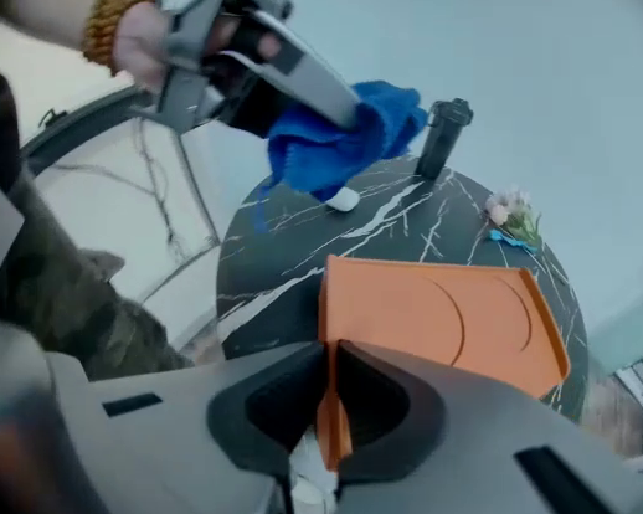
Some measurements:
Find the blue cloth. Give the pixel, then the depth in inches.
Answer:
(334, 135), 4.7 inches
